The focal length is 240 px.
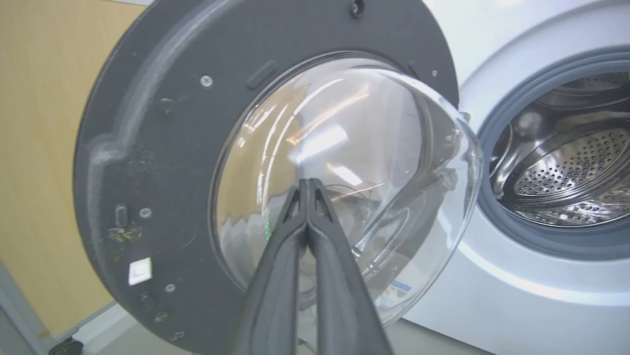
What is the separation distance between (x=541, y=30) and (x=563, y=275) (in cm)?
42.3

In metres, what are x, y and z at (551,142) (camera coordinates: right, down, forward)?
(0.663, -0.079, 0.628)

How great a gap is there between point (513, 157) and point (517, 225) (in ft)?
1.231

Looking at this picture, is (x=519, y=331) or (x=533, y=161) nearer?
(x=519, y=331)

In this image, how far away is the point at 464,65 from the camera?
0.370m

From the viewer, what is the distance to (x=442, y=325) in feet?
1.825

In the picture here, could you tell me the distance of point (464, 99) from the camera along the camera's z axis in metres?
0.398

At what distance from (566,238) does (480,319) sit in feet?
0.797

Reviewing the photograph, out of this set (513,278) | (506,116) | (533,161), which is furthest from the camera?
(533,161)

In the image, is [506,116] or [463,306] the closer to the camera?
[506,116]

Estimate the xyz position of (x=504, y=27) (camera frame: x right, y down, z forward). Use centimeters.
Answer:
(28.0, -20.8, 33.0)

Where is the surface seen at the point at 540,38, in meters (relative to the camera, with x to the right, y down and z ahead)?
(0.333, -0.192, 0.325)

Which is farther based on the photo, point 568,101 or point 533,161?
point 533,161

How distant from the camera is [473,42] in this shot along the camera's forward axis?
355mm

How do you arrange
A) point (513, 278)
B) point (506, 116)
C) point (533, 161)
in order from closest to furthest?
point (506, 116) < point (513, 278) < point (533, 161)

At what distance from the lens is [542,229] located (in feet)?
1.382

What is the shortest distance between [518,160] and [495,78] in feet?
1.517

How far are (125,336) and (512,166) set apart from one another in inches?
46.14

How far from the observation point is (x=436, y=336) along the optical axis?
0.583 metres

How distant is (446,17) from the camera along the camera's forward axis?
0.361 metres

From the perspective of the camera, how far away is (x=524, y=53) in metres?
0.343

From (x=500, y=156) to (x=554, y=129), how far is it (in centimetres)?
14.2

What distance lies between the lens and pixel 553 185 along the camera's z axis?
63.6cm
